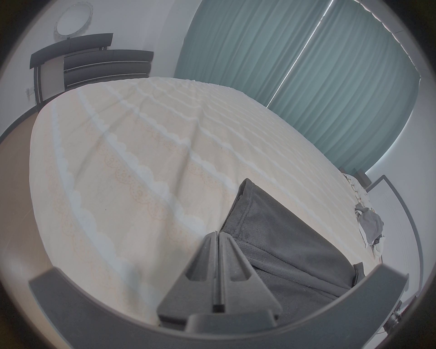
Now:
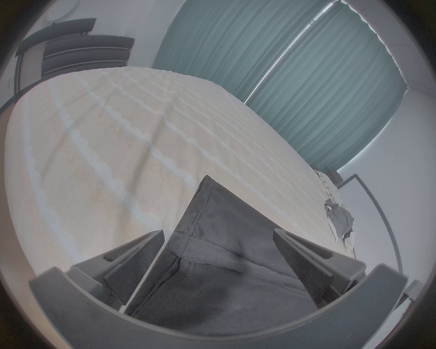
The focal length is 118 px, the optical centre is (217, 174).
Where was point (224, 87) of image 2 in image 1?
[245, 93]
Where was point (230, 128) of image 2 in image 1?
[259, 133]
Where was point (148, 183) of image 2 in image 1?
[190, 186]
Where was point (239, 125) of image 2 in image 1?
[267, 129]
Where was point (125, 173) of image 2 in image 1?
[168, 175]
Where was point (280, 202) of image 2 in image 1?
[314, 206]
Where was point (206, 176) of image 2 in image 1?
[246, 179]
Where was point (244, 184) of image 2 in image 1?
[280, 188]
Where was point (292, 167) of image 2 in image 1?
[322, 171]
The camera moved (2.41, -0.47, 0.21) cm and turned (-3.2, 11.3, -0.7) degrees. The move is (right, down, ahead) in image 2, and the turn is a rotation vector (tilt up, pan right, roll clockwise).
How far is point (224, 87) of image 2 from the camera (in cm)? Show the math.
Match in image 1: (245, 93)
Lens distortion: too large to triangulate
Estimated depth ≈ 134.1 cm
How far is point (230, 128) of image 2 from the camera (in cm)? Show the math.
Match in image 1: (259, 133)
Lens distortion: small
Corrected for the turn = (259, 133) rotated by (3.2, -11.3, 0.7) degrees = (235, 128)
Shift in x = 235 - 230 = 5 px, too small to triangulate
Estimated depth ≈ 36.8 cm
